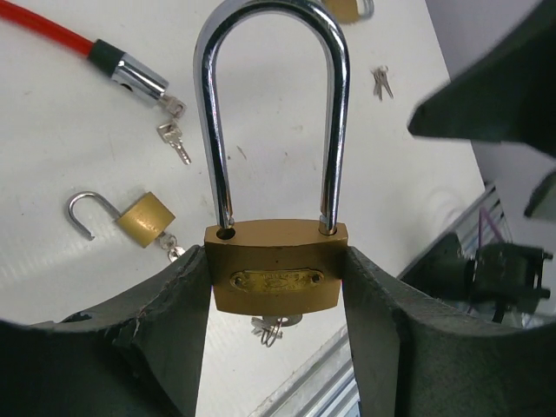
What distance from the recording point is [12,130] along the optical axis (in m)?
0.24

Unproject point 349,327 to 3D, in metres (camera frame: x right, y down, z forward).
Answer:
(0.027, 0.043, 0.127)

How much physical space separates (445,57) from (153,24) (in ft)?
1.85

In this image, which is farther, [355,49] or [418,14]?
[418,14]

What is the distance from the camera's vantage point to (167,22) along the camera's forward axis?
1.040ft

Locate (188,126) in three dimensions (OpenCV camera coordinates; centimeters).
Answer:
(-8.4, -8.0, 31.8)

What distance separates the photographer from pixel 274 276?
13.3cm

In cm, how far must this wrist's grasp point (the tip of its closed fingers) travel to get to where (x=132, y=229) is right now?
16.7

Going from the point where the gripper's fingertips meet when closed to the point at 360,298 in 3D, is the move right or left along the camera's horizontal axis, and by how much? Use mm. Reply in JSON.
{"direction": "right", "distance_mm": 26}

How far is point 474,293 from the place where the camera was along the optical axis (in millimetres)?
424

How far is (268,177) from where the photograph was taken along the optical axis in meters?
0.36

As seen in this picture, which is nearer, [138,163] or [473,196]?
[138,163]

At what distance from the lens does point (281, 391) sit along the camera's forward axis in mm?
346

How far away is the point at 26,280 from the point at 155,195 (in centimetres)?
11.0

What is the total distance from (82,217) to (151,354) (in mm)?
224

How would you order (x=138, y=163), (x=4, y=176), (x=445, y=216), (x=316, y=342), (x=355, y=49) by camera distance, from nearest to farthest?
(x=4, y=176) → (x=138, y=163) → (x=316, y=342) → (x=355, y=49) → (x=445, y=216)

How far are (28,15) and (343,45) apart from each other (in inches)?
10.47

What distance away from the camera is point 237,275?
5.22 inches

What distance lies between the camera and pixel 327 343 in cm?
38.8

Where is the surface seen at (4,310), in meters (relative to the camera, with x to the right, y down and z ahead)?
(-0.185, 0.067, 0.228)

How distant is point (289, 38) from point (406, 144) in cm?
23.9

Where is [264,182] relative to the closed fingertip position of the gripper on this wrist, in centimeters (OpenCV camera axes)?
(-1.5, -4.9, 21.2)

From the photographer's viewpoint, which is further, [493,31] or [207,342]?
[493,31]

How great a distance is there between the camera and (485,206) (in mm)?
652

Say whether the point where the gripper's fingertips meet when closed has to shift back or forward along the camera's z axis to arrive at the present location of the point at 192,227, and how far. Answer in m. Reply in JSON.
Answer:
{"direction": "forward", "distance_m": 0.161}

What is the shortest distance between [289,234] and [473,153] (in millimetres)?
640

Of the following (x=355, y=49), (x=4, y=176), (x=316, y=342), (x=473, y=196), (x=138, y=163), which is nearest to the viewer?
(x=4, y=176)
